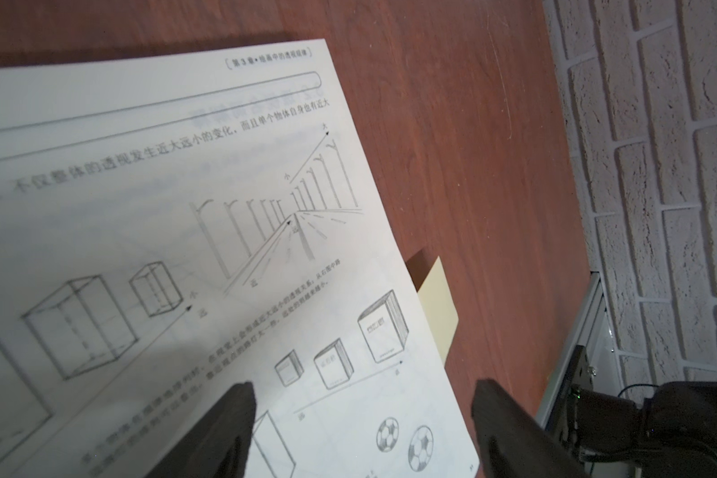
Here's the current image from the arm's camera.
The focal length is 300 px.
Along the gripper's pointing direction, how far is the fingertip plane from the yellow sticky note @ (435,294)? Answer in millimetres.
~95 millimetres
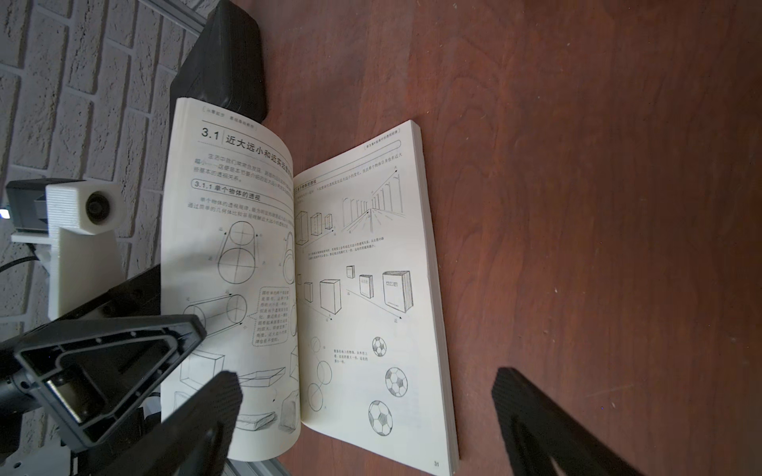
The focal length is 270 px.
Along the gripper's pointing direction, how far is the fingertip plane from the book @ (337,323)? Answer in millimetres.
~141 millimetres
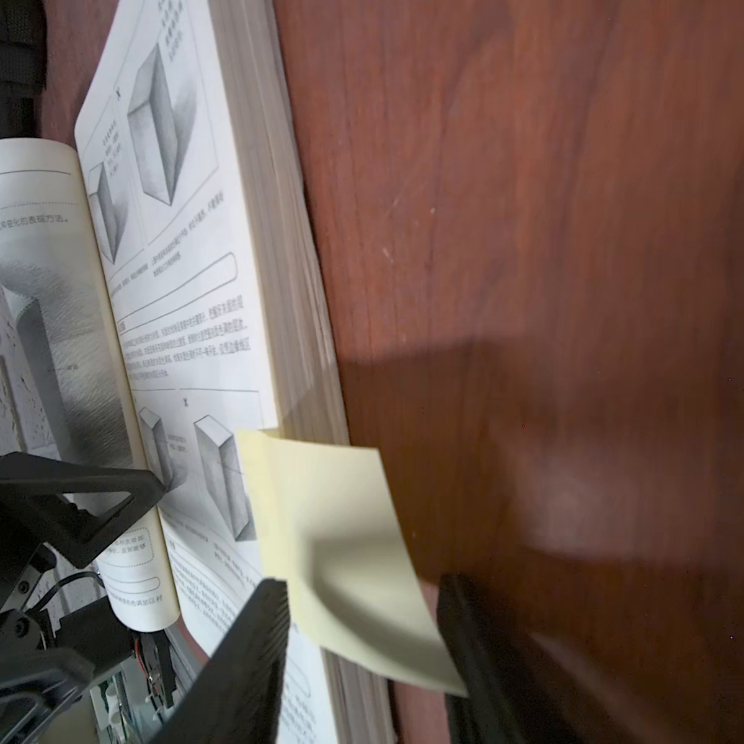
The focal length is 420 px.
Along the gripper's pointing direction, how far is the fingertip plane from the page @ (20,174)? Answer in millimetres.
~157 millimetres
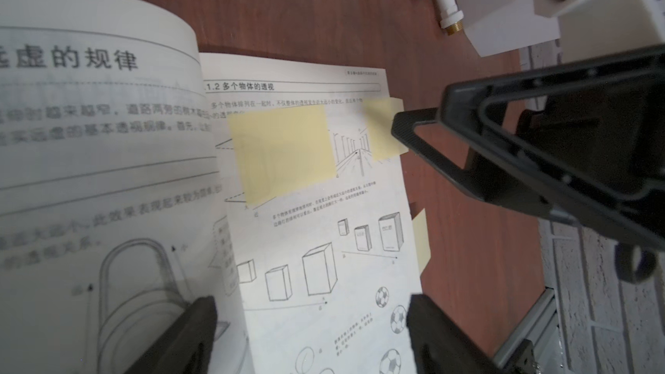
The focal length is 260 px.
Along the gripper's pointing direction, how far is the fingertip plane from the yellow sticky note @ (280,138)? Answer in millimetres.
~96 millimetres
